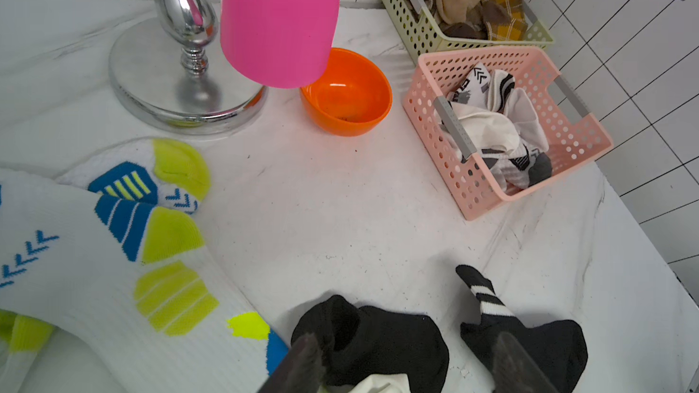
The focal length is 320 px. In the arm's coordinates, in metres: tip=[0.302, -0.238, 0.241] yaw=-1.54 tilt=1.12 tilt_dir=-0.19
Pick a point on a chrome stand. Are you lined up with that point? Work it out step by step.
Chrome stand: at (174, 93)
Going straight down, the gripper lands at: (284, 381)
Error right in the picture ≈ -0.153 m
Error up in the picture ≈ 0.228 m
Picture right, in the arm's axes = (cos(yaw), sin(yaw)) = (cos(-1.54), sin(-1.54)) = (0.031, -1.000)
Picture up, in the arm's axes = (-sin(yaw), cos(yaw)) = (1.000, 0.031)
Move = error right × picture right + error up × picture up = -0.153 × (0.031, -1.000) + 0.228 × (1.000, 0.031) = (0.223, 0.160) m
Goal = tip + move = (0.302, -0.238) + (0.223, 0.160) = (0.525, -0.078) m
Length of the move = √(0.223² + 0.160²) = 0.274 m
Lined up (within 0.02 m)? 0.274 ≥ 0.02, so no
